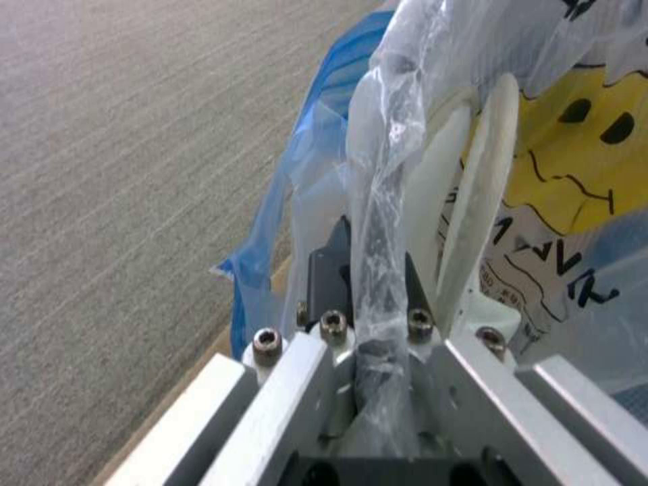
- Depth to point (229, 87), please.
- about 1.026 meters
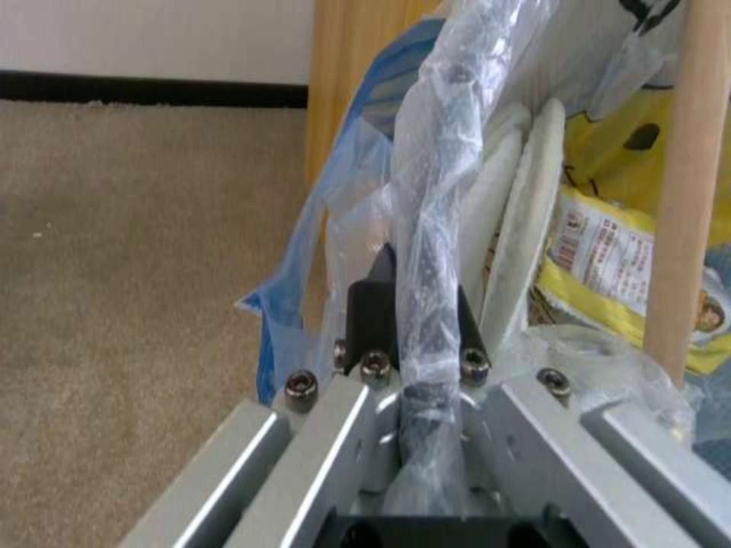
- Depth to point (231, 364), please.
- about 0.510 meters
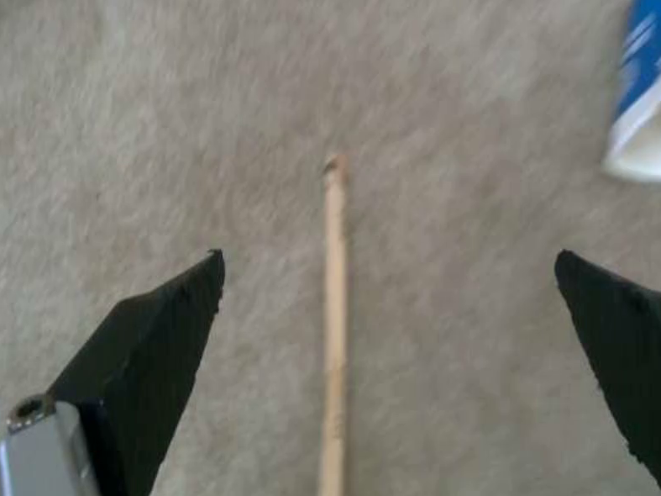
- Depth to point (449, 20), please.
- about 0.297 meters
